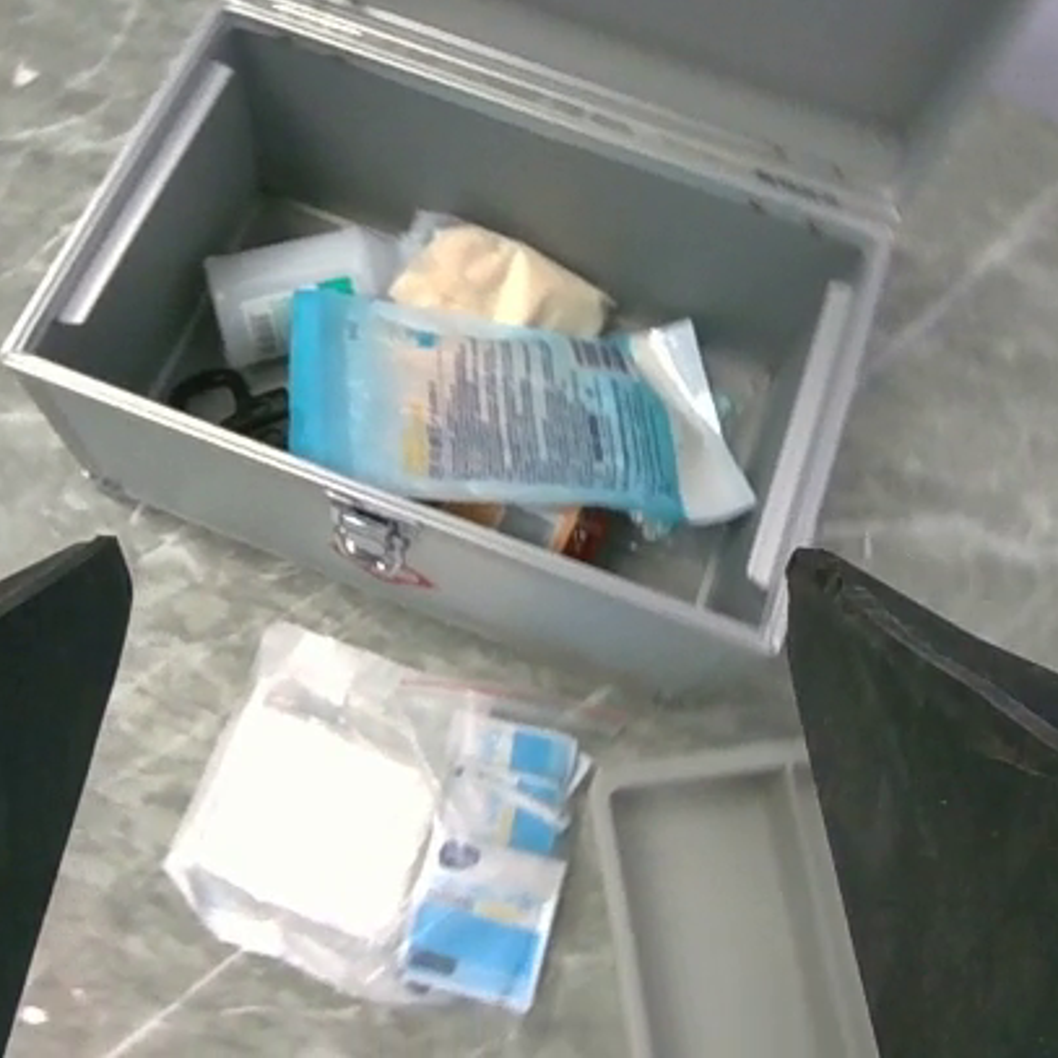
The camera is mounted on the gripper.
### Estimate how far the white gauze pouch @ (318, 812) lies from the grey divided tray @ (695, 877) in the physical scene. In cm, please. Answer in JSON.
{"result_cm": 14}

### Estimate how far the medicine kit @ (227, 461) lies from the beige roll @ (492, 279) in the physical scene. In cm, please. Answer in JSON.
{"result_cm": 15}

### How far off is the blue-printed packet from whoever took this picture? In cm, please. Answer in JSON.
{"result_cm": 42}

